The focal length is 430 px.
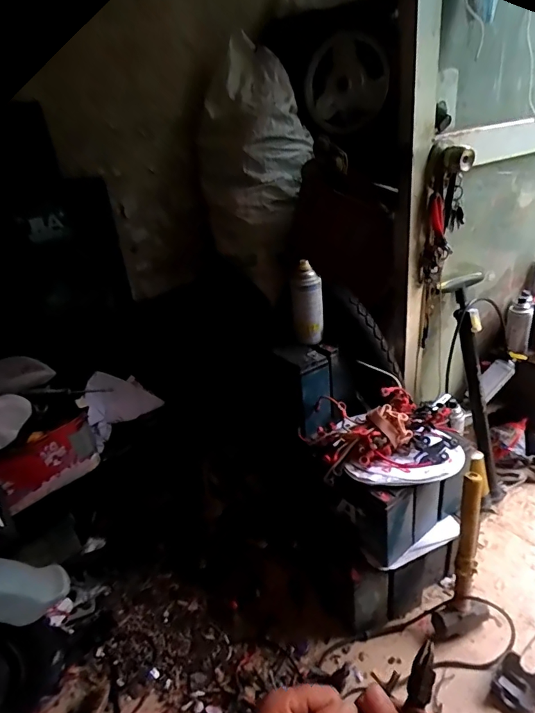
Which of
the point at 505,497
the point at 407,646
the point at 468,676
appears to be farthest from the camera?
the point at 505,497

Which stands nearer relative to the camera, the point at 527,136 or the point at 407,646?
the point at 407,646

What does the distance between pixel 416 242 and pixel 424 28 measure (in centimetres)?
37.7

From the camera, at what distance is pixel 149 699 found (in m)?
0.817

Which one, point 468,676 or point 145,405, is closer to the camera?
point 468,676

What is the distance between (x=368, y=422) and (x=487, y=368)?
23.60 inches

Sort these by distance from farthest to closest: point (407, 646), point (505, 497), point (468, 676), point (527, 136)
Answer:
point (505, 497) > point (527, 136) > point (407, 646) > point (468, 676)

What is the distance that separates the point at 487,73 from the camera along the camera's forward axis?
894 millimetres

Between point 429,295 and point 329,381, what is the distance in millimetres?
324

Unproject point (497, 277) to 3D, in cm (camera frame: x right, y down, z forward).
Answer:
(66.5, -22.9, 124.6)

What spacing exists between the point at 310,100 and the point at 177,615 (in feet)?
4.895

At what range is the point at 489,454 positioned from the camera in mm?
1112

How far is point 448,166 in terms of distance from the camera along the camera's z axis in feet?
2.786

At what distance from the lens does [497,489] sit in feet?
3.702

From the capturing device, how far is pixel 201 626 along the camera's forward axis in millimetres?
921

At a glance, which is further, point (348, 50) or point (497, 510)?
point (348, 50)

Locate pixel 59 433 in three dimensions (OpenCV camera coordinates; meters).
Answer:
(-0.393, 0.145, 0.816)

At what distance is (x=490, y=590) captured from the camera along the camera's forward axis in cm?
92.5

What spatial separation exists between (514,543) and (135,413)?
40.34 inches

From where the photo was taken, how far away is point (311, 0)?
1.360m

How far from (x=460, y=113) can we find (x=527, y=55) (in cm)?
20.5

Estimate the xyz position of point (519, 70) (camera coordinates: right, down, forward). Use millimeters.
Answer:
(551, -625, 942)

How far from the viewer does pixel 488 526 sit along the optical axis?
1.076m
